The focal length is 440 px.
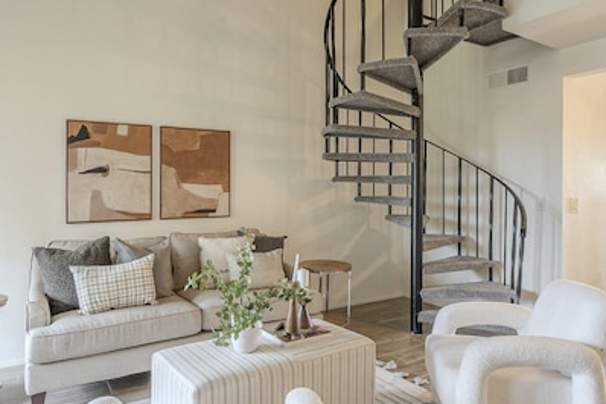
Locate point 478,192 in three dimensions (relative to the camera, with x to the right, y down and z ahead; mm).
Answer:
(1936, -98, 4839)

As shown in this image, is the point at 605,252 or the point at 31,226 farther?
the point at 605,252

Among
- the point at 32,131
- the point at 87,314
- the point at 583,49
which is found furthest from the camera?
the point at 583,49

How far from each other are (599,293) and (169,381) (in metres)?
2.07

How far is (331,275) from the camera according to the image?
4.67m

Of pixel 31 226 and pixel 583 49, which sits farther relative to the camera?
pixel 583 49

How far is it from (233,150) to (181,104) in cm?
62

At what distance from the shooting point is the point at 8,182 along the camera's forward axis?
3168 millimetres

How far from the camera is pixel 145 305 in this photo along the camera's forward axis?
9.64 feet

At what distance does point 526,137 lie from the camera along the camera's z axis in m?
4.34

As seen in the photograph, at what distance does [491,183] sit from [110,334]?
3.72 m

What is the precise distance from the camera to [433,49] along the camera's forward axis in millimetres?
3838

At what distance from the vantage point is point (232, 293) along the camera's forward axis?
2130mm

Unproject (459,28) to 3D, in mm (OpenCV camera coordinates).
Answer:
(1253, -1393, 3546)

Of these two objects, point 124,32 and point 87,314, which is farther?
point 124,32

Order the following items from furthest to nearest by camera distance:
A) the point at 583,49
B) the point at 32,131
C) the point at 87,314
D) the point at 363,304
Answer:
the point at 363,304 → the point at 583,49 → the point at 32,131 → the point at 87,314

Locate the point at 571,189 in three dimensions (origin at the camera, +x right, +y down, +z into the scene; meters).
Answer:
(2.48, -0.11, 4.05)

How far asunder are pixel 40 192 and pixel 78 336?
1.31m

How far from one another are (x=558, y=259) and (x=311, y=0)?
11.6 ft

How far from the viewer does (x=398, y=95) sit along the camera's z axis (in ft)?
17.5

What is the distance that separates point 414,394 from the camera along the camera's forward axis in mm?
2698

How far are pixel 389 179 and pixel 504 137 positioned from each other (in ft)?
4.78

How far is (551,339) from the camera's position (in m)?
1.91
